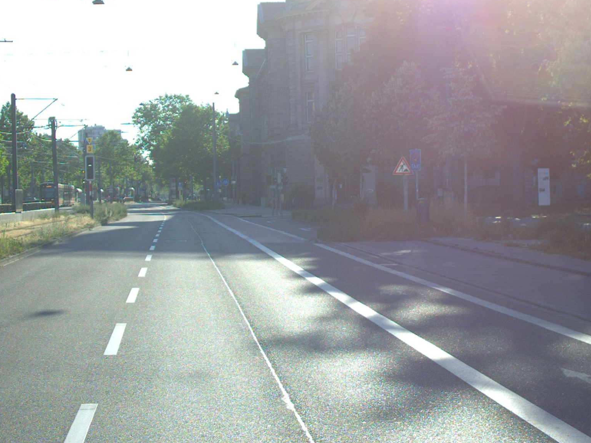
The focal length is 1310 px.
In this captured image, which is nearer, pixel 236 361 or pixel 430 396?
pixel 430 396

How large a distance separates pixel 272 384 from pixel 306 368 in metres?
0.88

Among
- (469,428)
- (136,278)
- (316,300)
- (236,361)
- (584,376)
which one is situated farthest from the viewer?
(136,278)

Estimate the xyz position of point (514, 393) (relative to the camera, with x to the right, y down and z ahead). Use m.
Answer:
(1.69, 1.32, 10.18)

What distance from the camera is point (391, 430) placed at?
857 centimetres

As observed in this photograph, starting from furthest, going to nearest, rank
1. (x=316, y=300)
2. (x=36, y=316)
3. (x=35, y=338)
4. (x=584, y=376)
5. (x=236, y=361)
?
(x=316, y=300) > (x=36, y=316) > (x=35, y=338) > (x=236, y=361) > (x=584, y=376)

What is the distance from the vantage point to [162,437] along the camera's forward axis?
8.38m

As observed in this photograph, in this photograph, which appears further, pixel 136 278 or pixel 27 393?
pixel 136 278

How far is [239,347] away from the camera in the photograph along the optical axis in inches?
517

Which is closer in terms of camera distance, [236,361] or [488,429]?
[488,429]

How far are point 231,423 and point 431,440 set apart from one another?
4.56ft

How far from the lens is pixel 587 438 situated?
8.48 m

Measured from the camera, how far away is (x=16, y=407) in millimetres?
9428

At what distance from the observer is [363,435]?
8.54m

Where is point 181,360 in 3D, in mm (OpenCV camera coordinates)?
(-1040, 1268, 12017)

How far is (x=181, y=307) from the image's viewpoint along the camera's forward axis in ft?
57.2

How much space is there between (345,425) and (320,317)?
7281mm

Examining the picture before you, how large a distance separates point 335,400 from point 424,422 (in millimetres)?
1178

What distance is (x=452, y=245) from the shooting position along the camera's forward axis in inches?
1352

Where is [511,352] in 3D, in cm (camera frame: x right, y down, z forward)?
(210, 126, 1279)

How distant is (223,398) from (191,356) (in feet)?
7.89

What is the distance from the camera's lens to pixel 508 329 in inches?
582

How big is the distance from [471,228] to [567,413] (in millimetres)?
28851
